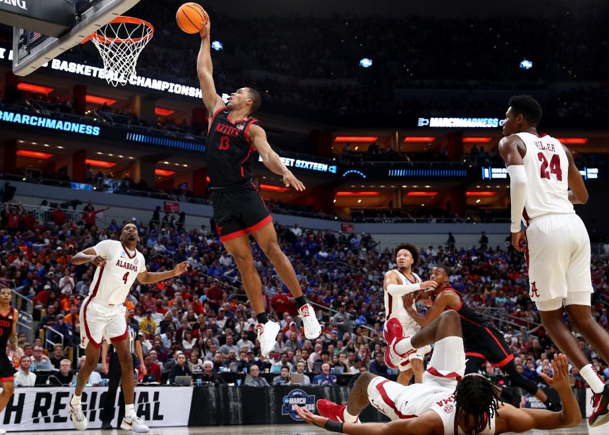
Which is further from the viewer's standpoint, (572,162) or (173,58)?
(173,58)

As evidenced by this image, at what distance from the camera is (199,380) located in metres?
14.3

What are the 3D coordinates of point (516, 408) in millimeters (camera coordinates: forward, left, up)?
(6284, -1819, -1643)

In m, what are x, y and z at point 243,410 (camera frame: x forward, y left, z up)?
(13.33, 1.11, -3.53)

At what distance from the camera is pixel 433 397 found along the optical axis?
6.27 m

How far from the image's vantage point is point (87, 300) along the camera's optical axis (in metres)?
10.4

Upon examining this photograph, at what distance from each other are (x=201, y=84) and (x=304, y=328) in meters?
2.82

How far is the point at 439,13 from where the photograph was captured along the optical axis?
5015cm

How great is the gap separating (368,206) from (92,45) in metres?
22.1

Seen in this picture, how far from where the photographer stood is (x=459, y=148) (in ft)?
149

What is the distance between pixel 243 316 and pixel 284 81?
2712 cm

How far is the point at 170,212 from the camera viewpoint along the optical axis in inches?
1327

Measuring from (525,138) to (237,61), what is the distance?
38.8m

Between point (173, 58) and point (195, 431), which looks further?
point (173, 58)

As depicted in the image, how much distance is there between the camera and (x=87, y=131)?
108 ft

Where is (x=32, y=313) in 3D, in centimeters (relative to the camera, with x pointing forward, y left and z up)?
(1769, 660, -233)

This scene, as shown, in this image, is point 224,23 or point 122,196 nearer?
point 122,196

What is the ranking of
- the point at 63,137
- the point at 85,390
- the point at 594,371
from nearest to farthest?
the point at 594,371 → the point at 85,390 → the point at 63,137

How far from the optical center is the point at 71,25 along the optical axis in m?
8.73

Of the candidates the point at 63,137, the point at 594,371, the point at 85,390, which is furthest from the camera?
the point at 63,137

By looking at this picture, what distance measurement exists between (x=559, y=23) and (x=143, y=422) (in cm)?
4541

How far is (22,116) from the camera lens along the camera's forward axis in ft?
101

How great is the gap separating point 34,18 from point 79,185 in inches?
958
